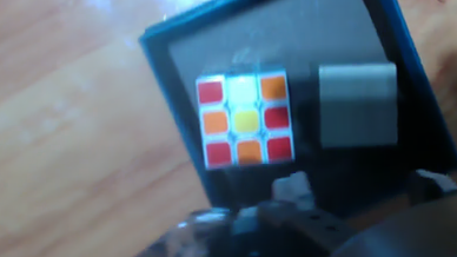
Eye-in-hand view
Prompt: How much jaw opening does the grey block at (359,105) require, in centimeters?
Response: 4.8 centimeters

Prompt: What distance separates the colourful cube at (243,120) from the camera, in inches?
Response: 12.7 inches

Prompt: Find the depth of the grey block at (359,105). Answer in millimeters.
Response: 332 millimeters

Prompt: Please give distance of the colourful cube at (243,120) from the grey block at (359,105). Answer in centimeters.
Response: 7.3 centimeters

